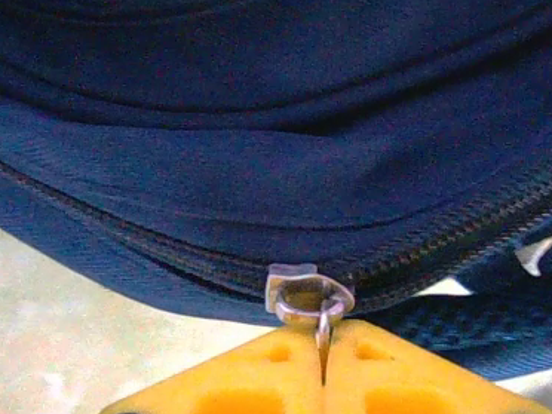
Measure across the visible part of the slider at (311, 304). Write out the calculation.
True size ≈ 1.3 cm
Edge pixels: (267, 274), (336, 321)
Size in pixels = sqrt((336 - 267)^2 + (321 - 274)^2) = 83 px
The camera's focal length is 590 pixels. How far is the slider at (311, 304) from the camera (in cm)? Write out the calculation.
Depth = focal length * true size / size in pixels = 590 * 1.3 / 83 = 9.2 cm
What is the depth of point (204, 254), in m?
0.103
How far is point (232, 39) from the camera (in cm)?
13.3
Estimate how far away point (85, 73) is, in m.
0.132
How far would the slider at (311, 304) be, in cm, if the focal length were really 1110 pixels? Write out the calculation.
Depth = focal length * true size / size in pixels = 1110 * 1.3 / 83 = 17.4 cm
